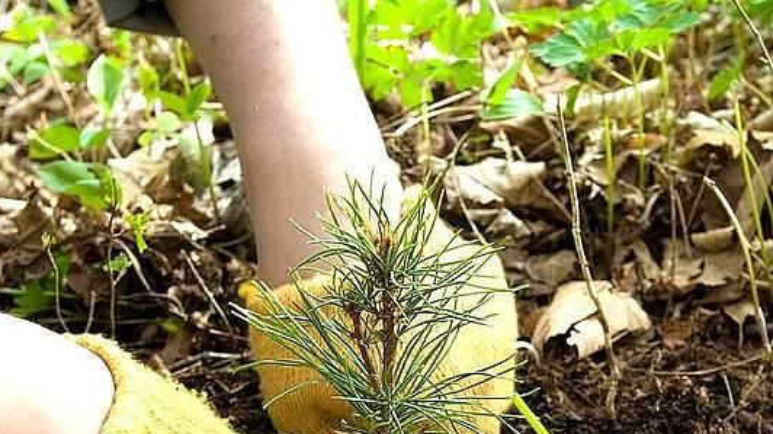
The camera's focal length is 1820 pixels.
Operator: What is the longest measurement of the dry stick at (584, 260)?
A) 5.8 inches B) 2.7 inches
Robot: A
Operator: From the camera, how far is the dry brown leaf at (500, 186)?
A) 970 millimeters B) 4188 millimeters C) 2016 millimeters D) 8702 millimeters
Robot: A
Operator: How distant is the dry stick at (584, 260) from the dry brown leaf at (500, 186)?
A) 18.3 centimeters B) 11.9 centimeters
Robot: A
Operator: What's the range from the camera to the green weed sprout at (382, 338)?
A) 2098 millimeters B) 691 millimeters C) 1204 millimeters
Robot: B
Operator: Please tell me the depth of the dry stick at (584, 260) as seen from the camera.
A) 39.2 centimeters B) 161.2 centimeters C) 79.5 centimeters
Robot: C
